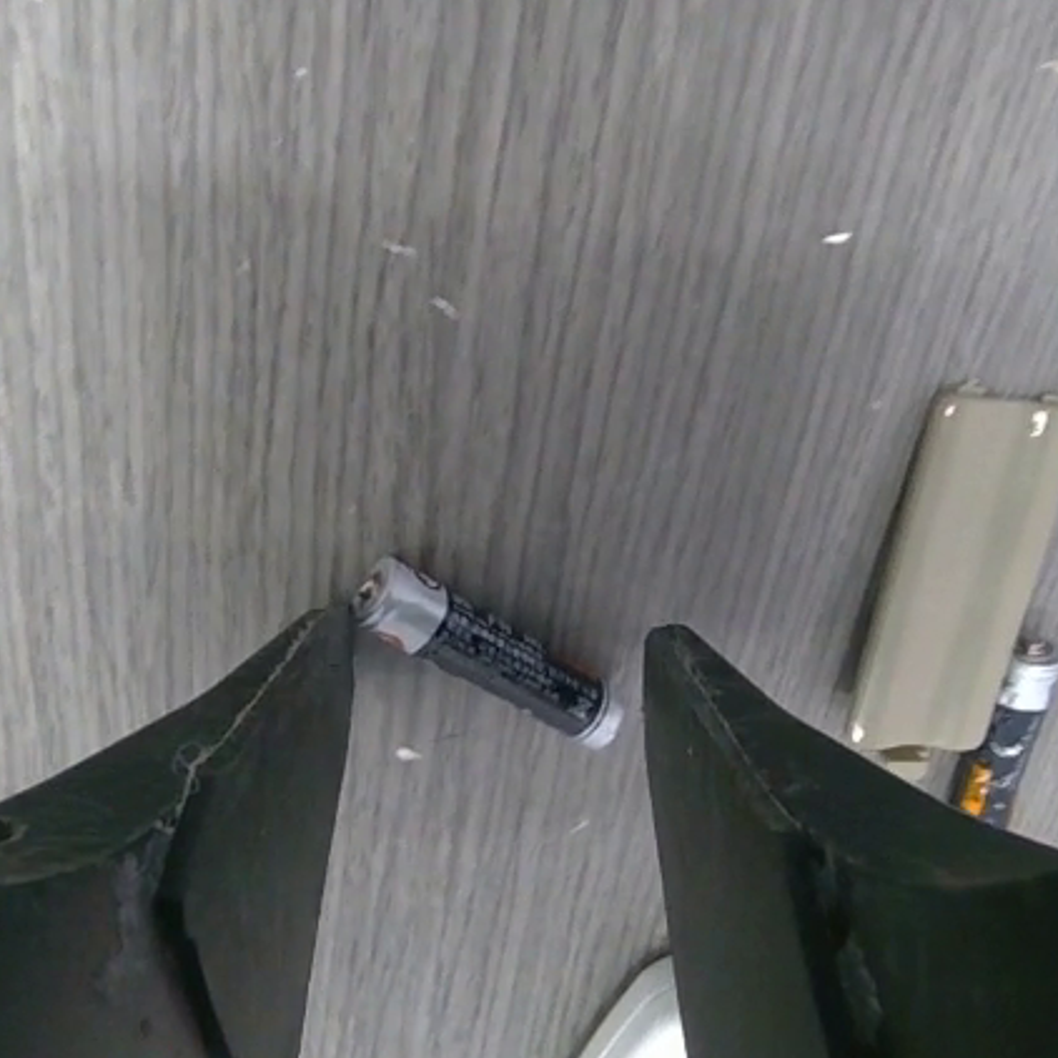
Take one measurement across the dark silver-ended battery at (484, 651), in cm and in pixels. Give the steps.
True span: about 4.2 cm
Edges: (364, 584), (618, 726)
Span in pixels = sqrt((618 - 364)^2 + (726 - 584)^2) = 291 px
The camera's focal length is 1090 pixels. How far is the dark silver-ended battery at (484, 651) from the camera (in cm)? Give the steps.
Distance = focal length * true span / span in pixels = 1090 * 4.2 / 291 = 15.7 cm
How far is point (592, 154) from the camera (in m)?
0.126
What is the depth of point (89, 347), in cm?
12.7
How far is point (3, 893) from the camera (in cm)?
4.8
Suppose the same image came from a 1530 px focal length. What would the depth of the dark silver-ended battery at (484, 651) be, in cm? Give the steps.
Distance = focal length * true span / span in pixels = 1530 * 4.2 / 291 = 22.1 cm
